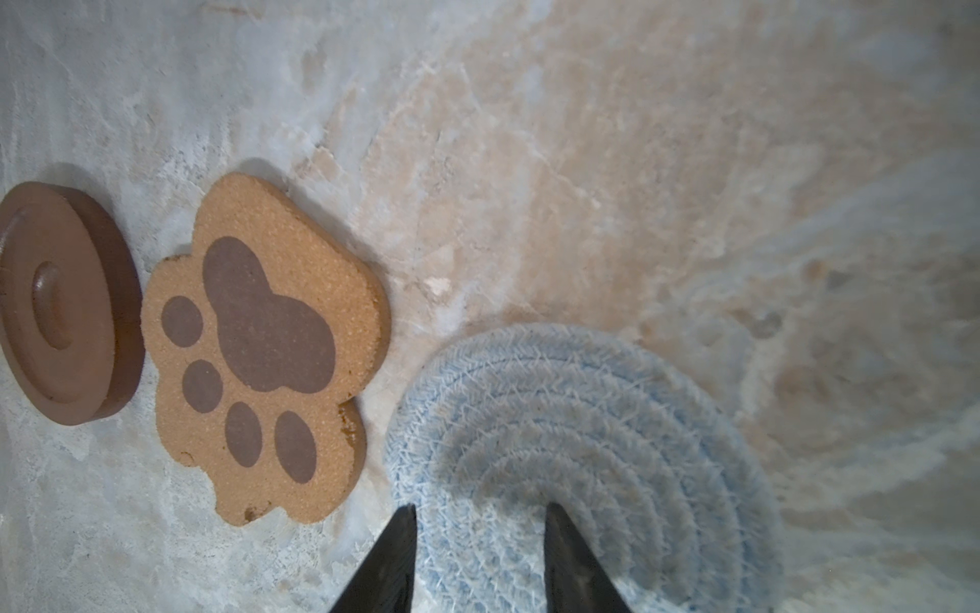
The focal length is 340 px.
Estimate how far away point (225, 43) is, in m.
0.136
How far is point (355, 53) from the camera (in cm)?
11.7
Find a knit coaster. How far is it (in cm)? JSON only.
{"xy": [542, 414], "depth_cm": 10.0}
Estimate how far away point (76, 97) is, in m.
0.169
